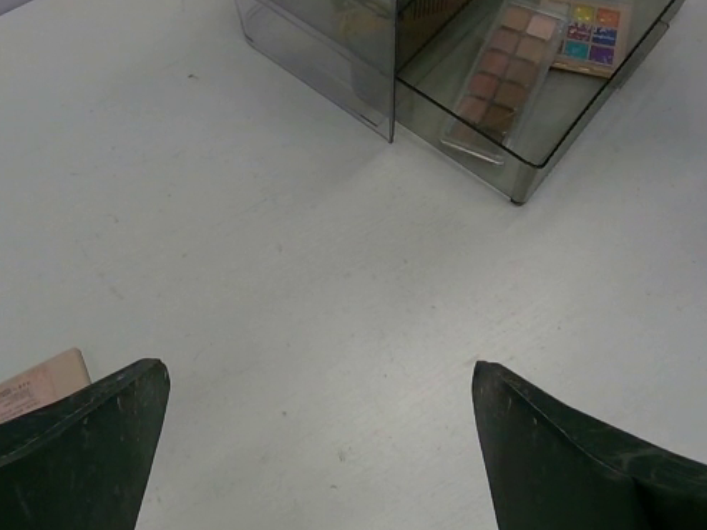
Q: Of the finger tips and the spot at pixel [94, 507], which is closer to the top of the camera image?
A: The finger tips are closer to the top edge than the spot at pixel [94, 507].
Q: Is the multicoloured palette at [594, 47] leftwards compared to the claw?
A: no
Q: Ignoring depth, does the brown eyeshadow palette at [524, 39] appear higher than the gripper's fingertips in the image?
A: Yes.
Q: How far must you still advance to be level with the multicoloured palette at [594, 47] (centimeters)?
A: Still 35.1 centimeters.
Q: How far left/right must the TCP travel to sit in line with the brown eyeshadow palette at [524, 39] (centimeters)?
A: Just about 14.5 centimeters to the right.
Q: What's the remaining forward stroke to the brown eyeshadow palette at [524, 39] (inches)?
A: 13.6 inches from the fingertips.
